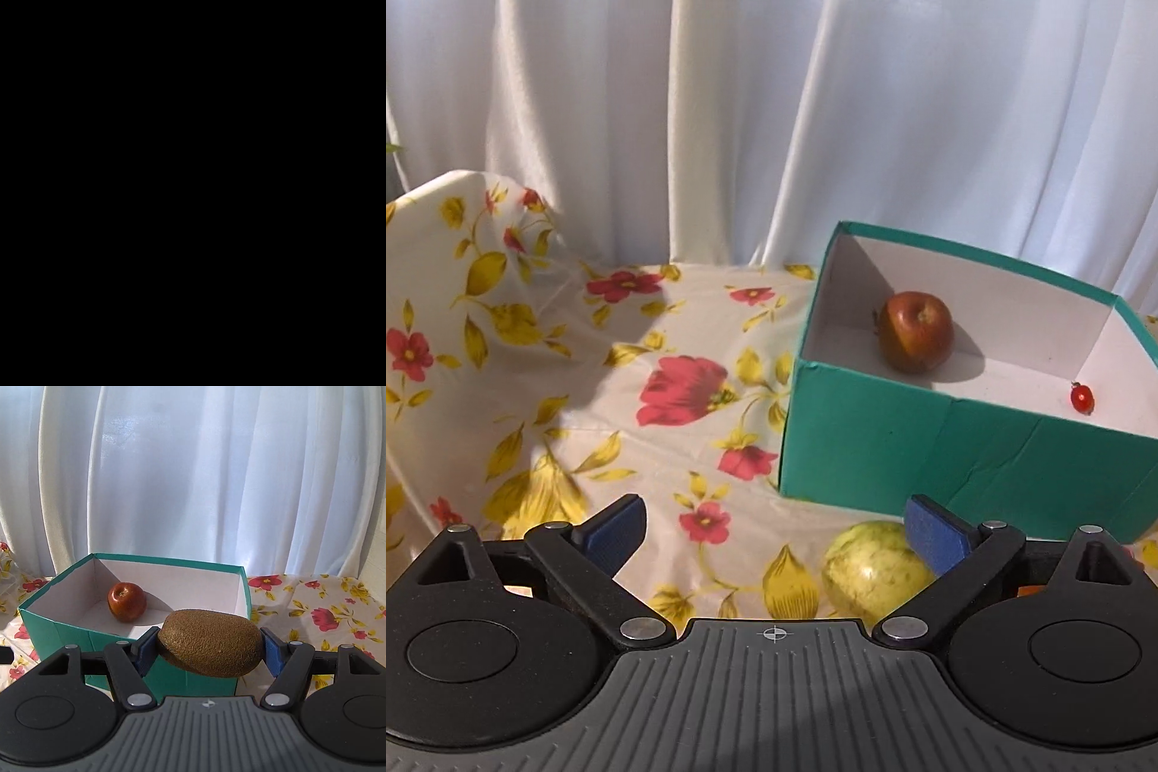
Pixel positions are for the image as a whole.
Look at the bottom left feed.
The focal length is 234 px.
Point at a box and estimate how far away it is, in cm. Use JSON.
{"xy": [58, 625], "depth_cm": 21.7}
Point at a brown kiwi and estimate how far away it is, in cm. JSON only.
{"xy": [210, 642], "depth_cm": 11.2}
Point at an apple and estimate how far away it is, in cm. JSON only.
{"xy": [126, 602], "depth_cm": 37.9}
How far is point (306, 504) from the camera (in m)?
0.499
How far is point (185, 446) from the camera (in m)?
0.438
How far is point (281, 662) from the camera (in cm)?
9.3
